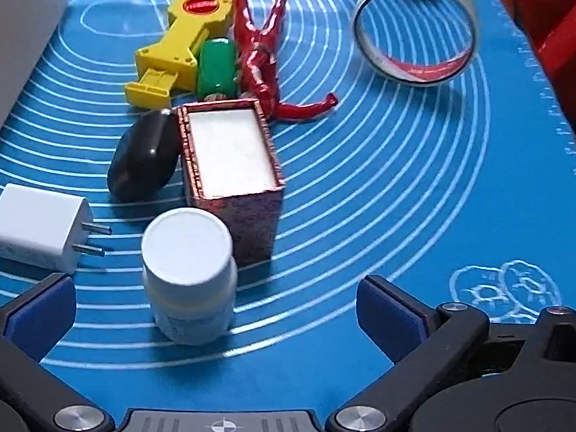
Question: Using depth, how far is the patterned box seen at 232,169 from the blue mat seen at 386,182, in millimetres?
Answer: 110

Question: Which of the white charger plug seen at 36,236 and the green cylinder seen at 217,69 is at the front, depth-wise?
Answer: white charger plug

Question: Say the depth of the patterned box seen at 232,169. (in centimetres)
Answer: 19.3

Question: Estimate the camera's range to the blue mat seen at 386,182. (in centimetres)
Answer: 25.9

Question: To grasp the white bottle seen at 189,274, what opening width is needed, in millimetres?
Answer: 34

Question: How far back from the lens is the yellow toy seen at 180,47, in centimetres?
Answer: 29.7

